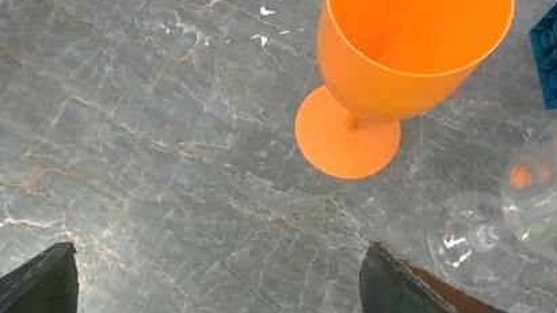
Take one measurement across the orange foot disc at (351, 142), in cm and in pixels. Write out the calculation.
Actual span: about 7.2 cm
Edges: (297, 116), (389, 161)
Span in pixels = sqrt((389 - 297)^2 + (161 - 116)^2) = 102 px
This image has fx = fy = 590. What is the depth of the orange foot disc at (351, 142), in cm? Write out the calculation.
Distance = focal length * actual span / span in pixels = 590 * 7.2 / 102 = 41.6 cm
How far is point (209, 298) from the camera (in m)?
0.384
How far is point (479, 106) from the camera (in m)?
0.421
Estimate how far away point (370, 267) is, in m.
0.139
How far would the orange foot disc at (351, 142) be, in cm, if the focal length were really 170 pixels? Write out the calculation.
Distance = focal length * actual span / span in pixels = 170 * 7.2 / 102 = 12.0 cm
